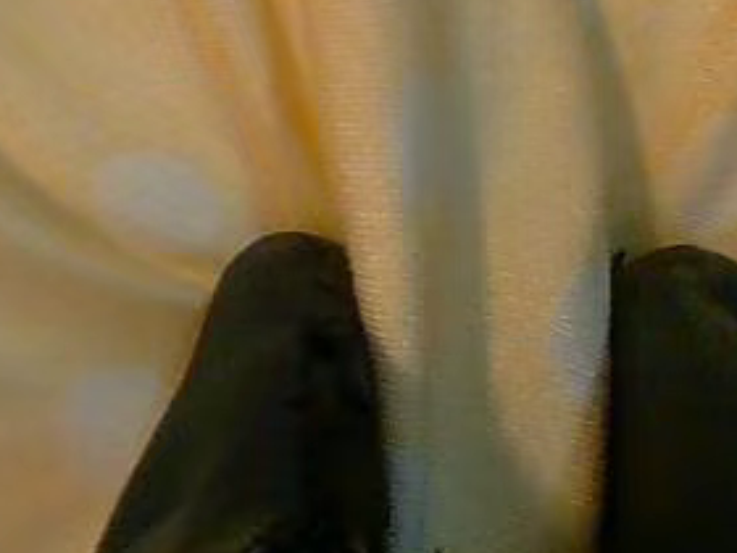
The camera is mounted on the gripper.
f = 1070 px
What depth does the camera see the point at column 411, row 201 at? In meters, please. roughly 0.084 m
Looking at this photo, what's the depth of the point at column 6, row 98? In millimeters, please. roughly 97 mm
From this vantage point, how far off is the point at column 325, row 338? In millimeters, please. roughly 79 mm
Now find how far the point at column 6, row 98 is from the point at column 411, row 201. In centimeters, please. roughly 4.0 cm
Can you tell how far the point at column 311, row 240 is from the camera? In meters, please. roughly 0.089 m
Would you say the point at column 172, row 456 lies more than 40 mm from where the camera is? yes
